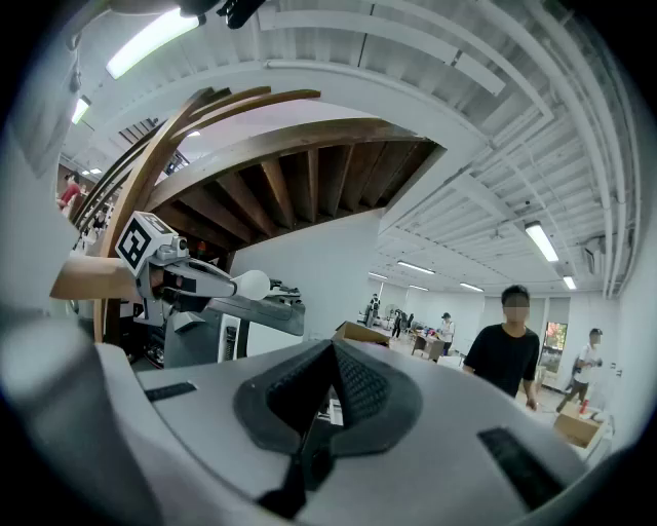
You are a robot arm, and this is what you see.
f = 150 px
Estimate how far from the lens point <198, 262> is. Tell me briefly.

Along the camera's viewing axis, point <198, 262> is 0.22 m out.

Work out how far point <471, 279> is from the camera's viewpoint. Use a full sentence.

The distance from the camera to point <471, 279> comes out to 3.79 m.

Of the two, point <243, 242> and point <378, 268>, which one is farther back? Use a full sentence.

Given point <243, 242> and point <378, 268>, the farther one from the lens is point <378, 268>.

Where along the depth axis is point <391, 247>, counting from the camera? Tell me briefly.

Along the camera's viewing axis, point <391, 247> is 3.87 m out.

